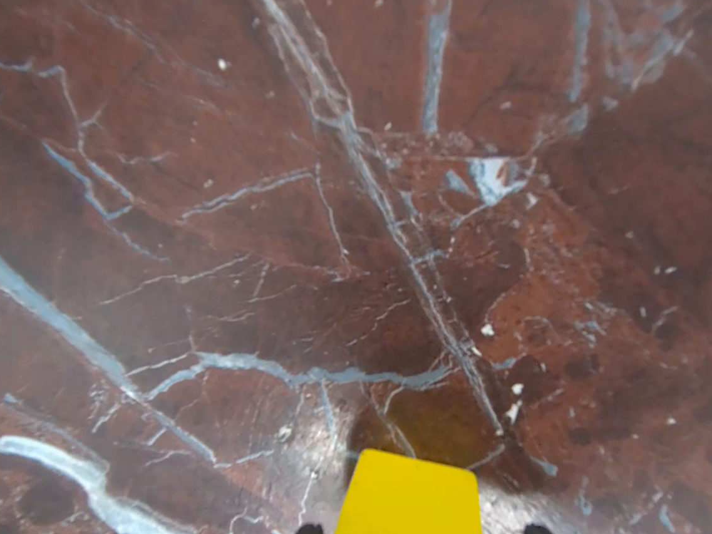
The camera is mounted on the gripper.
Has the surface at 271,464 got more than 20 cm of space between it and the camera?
no
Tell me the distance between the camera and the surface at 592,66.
8.8 cm
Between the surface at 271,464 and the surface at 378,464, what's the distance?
3.2 cm
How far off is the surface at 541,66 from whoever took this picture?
9.0 cm
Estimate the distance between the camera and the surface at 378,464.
9.8 cm
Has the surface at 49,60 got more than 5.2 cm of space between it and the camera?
yes
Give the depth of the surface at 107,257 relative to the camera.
11.8 cm
